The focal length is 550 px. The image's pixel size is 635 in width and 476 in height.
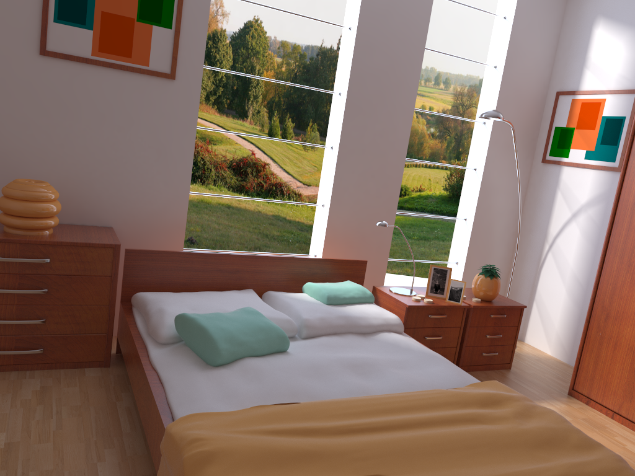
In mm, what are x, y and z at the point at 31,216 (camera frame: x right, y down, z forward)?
(-1285, -96, 2475)

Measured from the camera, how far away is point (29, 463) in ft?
6.20

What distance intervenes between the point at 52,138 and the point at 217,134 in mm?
2523

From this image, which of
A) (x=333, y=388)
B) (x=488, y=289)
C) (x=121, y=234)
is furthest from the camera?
(x=488, y=289)

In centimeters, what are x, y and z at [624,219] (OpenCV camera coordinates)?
(167, -10, 298)

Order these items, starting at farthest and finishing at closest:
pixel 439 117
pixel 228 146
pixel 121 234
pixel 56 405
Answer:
pixel 439 117 → pixel 228 146 → pixel 121 234 → pixel 56 405

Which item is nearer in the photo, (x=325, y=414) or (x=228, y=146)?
(x=325, y=414)

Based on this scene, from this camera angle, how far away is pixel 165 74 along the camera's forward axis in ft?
9.48

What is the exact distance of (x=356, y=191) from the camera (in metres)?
3.55

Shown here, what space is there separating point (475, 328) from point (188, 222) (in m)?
3.00

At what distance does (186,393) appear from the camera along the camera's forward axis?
190cm

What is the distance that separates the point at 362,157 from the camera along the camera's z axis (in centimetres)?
351

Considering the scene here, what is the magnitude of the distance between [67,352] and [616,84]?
11.9 feet

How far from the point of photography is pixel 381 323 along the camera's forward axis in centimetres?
283

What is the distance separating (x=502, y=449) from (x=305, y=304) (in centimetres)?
130

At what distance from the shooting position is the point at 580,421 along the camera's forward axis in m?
2.89

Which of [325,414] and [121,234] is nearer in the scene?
[325,414]

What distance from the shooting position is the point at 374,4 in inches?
131

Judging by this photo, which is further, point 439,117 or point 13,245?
point 439,117

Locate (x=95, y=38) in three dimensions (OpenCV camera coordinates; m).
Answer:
(-1.10, -0.99, 2.72)

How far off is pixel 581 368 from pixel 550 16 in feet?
8.07

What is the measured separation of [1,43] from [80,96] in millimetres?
395

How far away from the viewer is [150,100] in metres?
2.90
